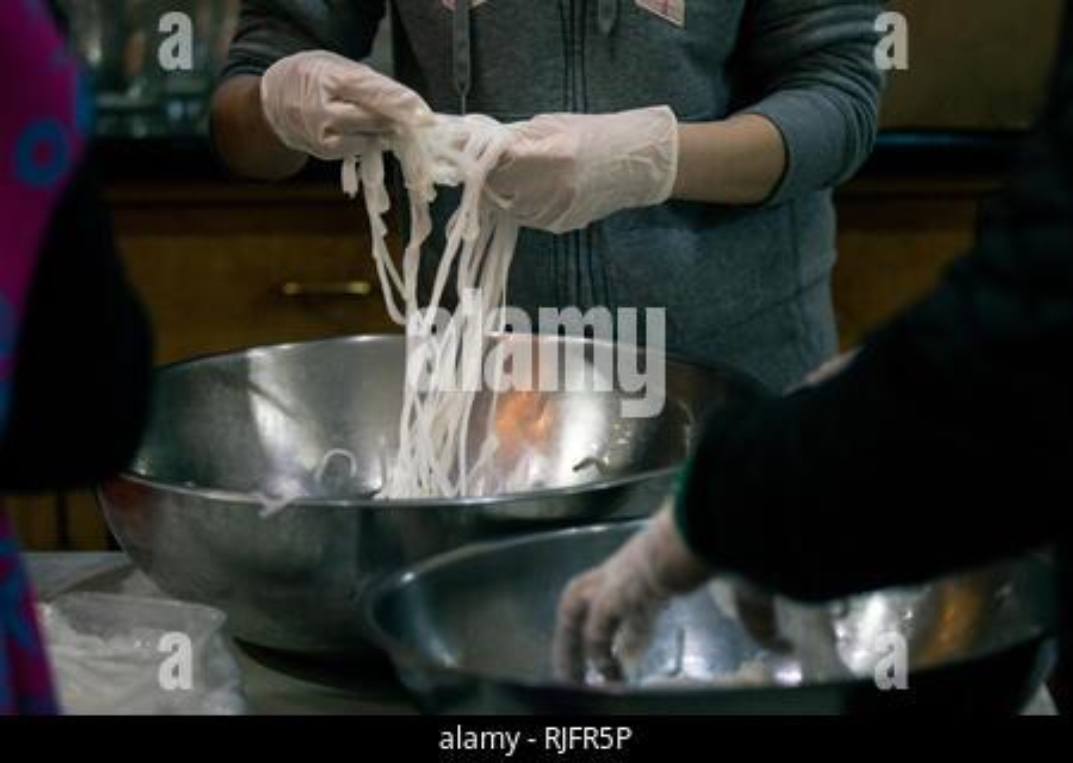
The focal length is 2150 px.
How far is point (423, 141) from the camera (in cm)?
166.8
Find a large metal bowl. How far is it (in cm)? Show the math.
Position in the image: (702, 644)
Endpoints: (373, 630), (1050, 649)
Span in the image = √((1050 - 373)² + (649 - 630)²) = 677 px
True span ≈ 41.4 cm
Distance from the camera = focal length · true span / span in the image = 2150 · 41.4 / 677 = 131.5 cm
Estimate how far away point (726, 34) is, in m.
1.865
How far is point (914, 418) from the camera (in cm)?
101.7
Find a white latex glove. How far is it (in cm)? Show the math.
Position in the image: (585, 168)
Endpoints: (487, 189), (675, 146)
Span in the image = √((675 - 487)² + (189 - 146)²) = 193 px
True span ≈ 15.5 cm
Distance from the camera = focal length · true span / span in the image = 2150 · 15.5 / 193 = 172.7 cm
